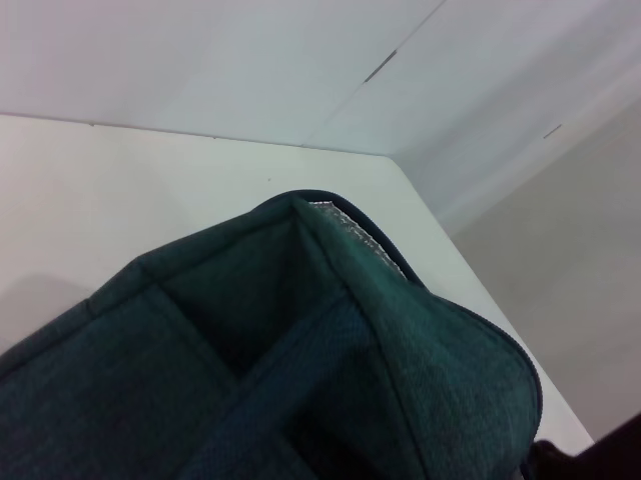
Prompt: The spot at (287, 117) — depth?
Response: 56.6 centimetres

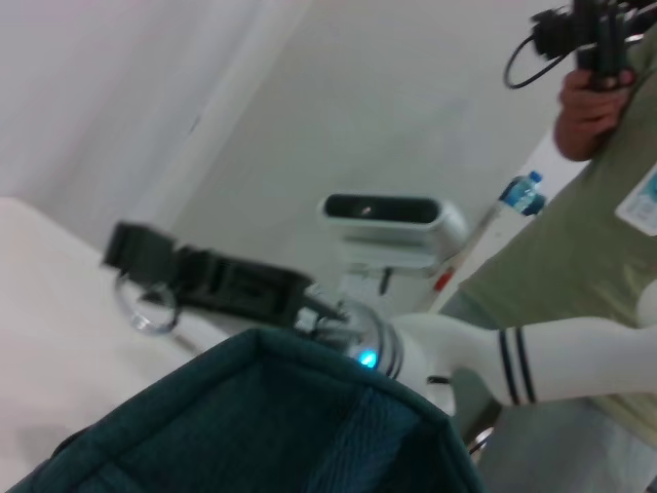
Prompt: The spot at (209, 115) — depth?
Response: 113.0 centimetres

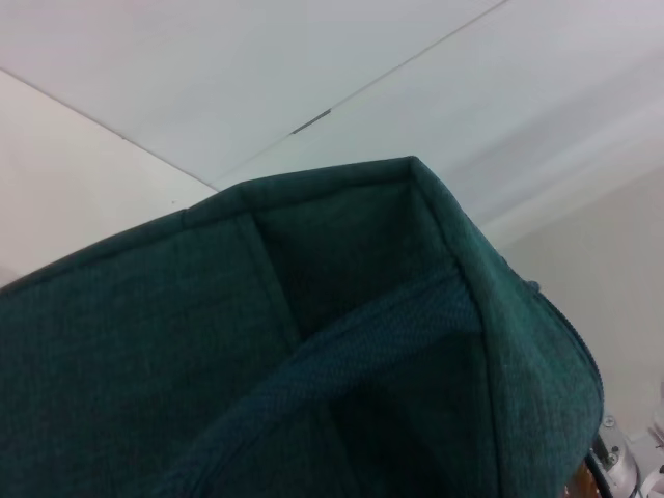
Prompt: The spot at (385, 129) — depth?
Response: 61.9 centimetres

